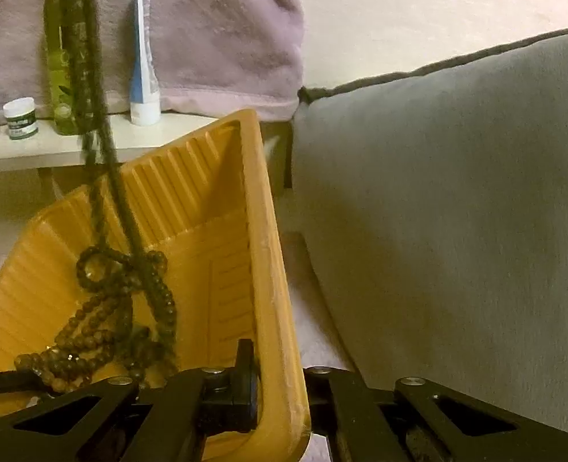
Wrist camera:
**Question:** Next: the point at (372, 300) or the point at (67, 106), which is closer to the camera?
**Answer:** the point at (372, 300)

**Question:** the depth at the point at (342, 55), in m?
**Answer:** 0.424m

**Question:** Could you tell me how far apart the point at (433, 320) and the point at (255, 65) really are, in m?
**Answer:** 0.273m

